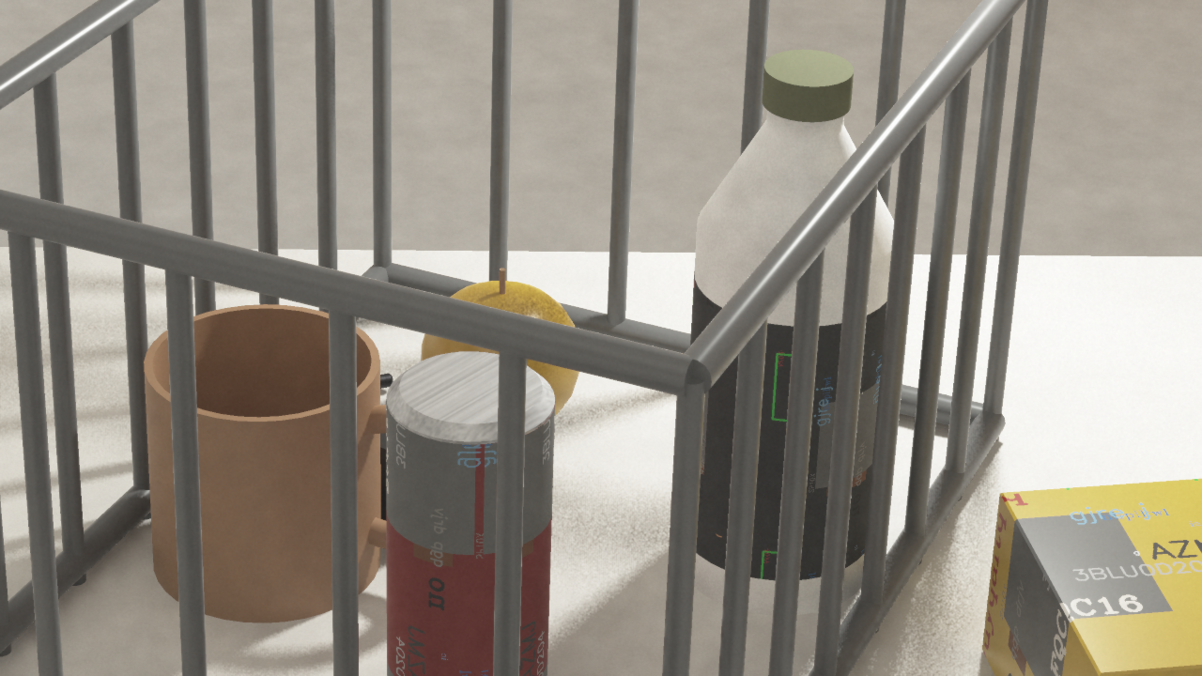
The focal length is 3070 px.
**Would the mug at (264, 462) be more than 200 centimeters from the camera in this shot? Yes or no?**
no

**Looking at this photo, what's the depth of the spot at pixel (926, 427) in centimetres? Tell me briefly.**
Depth: 109.7 centimeters.

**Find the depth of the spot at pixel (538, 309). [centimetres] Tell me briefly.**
I'd say 117.4 centimeters.

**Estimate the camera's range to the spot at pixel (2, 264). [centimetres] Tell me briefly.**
130.5 centimeters.

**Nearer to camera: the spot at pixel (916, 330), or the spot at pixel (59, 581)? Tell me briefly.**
Looks like the spot at pixel (59, 581).

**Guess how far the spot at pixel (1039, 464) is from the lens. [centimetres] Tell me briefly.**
About 119.1 centimeters.

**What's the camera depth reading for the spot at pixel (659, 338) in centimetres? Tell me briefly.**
The depth is 124.4 centimeters.

